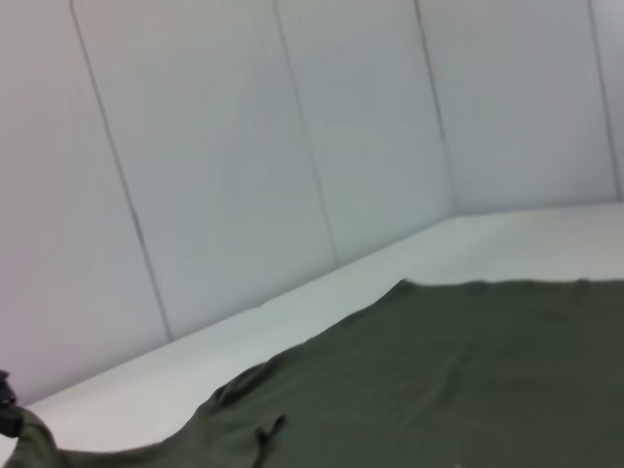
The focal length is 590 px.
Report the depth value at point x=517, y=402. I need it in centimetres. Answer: Maybe 49.1 cm.
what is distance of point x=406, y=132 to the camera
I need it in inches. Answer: Roughly 52.1 in.
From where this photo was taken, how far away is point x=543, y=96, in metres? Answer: It's 1.173 m away.
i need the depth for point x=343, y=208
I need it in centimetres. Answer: The camera is 122.0 cm from point x=343, y=208.
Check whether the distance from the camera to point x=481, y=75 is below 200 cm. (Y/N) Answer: Y
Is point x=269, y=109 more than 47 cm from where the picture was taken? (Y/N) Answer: Y
